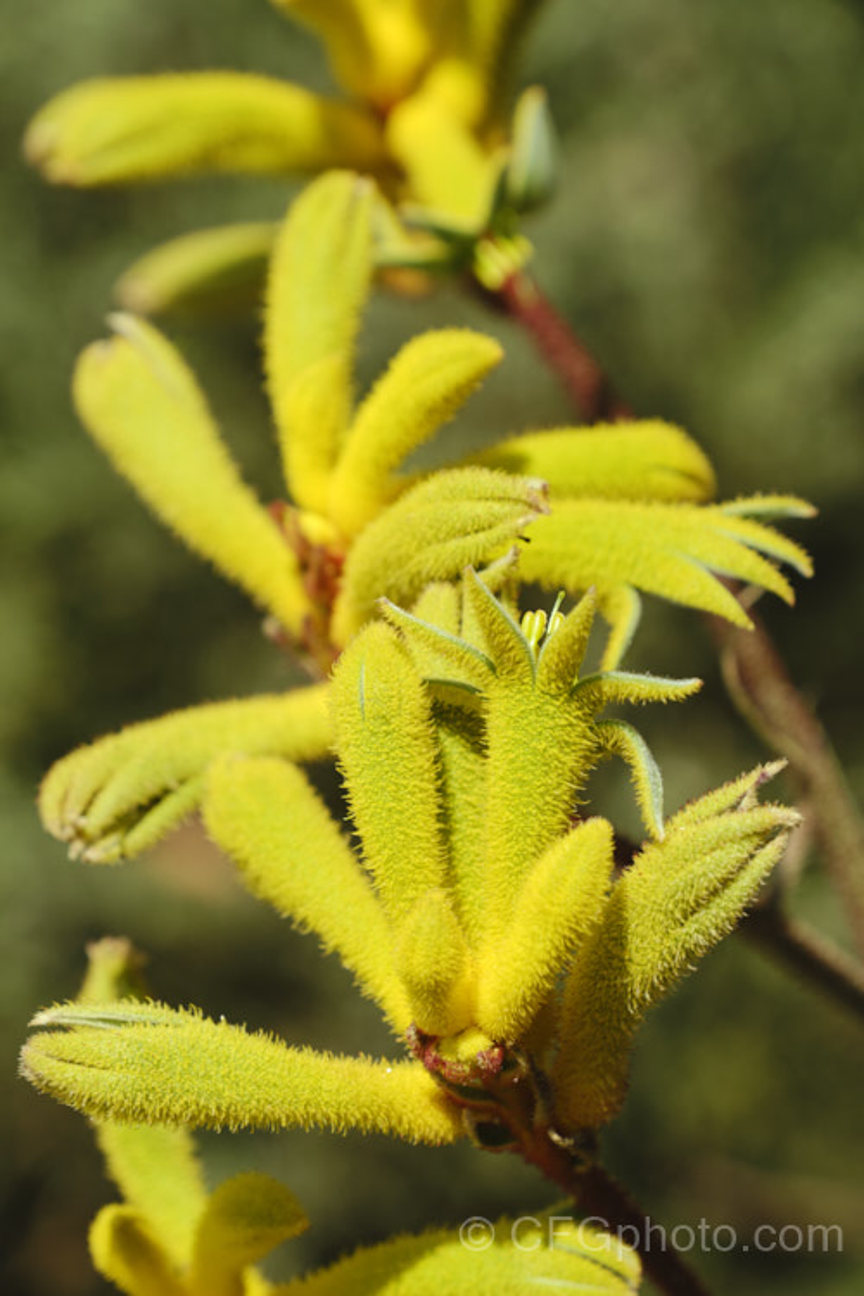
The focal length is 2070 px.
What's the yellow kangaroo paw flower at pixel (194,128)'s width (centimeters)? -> 0.9 cm
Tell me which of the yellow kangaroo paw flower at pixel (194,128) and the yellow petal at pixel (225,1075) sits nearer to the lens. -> The yellow petal
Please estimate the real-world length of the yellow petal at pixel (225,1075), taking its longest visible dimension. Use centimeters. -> 2.7 cm
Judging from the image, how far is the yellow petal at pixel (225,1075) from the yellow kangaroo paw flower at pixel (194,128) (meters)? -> 0.094 m
